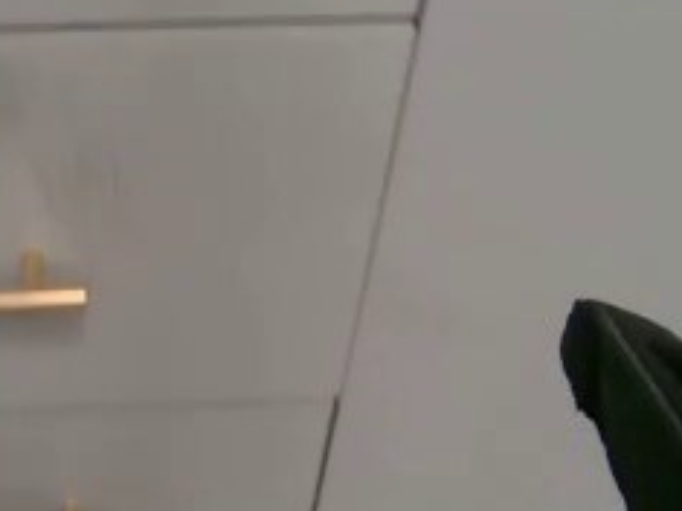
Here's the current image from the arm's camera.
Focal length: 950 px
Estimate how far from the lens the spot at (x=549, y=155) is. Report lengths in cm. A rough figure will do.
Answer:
46 cm
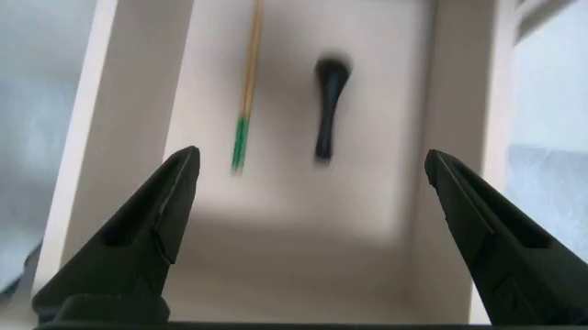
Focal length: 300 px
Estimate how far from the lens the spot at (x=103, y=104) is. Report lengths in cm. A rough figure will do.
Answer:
26 cm
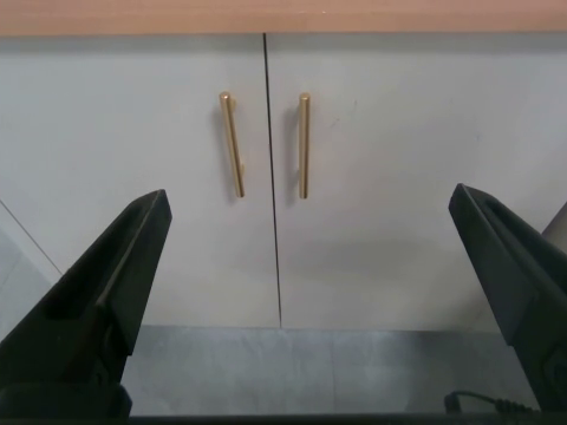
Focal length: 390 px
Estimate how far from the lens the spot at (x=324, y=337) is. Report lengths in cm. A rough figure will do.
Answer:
100 cm
